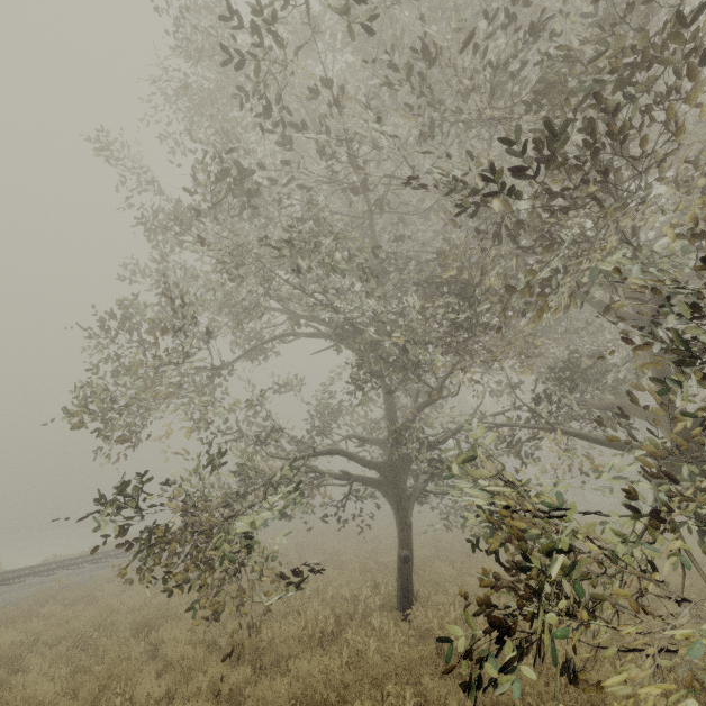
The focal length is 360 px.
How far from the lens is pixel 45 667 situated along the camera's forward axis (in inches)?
258

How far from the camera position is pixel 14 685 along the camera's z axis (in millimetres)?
6120

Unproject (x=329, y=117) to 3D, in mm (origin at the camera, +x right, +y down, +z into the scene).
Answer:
(-353, -3558, 5470)

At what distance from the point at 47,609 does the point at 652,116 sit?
52.1 feet

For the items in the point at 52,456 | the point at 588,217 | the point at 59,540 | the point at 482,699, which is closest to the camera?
the point at 588,217

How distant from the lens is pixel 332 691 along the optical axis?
16.1ft

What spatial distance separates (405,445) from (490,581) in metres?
5.57

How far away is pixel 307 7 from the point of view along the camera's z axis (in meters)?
4.29

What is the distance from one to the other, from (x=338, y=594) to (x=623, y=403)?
8571 mm

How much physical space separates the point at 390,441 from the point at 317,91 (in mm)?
7127

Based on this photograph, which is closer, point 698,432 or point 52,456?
point 698,432

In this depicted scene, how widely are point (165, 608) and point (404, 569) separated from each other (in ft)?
24.0

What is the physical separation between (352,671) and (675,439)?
5.53m

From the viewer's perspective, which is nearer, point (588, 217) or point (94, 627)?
point (588, 217)

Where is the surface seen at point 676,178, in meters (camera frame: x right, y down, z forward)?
(3.87, -2.09, 4.36)

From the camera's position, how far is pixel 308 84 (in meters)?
5.18

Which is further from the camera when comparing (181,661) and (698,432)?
(181,661)

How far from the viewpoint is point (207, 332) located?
6831 millimetres

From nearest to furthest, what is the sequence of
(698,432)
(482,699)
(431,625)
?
(698,432), (482,699), (431,625)

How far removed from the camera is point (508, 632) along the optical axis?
2.30 metres
